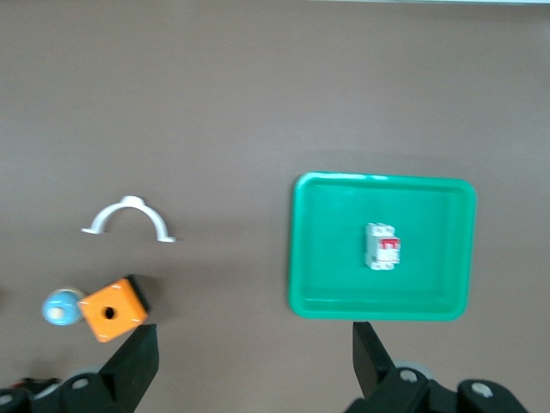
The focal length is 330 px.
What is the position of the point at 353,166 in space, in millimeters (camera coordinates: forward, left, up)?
(610, -140, 76)

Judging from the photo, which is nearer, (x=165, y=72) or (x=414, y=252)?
(x=165, y=72)

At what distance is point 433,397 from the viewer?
98 millimetres

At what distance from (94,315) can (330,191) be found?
0.451 metres

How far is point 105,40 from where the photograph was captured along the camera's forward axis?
0.570 m

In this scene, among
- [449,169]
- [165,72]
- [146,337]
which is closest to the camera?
[146,337]

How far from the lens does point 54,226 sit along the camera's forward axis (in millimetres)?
587

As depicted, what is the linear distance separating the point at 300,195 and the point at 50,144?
1.465ft

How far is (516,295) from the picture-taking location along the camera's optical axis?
0.643m

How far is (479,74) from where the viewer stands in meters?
0.610

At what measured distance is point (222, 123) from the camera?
23.27 inches

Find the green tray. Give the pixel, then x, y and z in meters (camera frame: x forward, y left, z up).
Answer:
[326,258], at (0.620, -0.093, -0.094)

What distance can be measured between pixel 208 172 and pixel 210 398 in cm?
42.6

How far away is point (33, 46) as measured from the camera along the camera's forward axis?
564 mm

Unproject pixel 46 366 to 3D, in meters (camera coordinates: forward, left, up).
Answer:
(0.604, 0.422, -0.290)

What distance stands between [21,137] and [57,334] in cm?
35.7

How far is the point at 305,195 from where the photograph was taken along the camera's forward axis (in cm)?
60.6
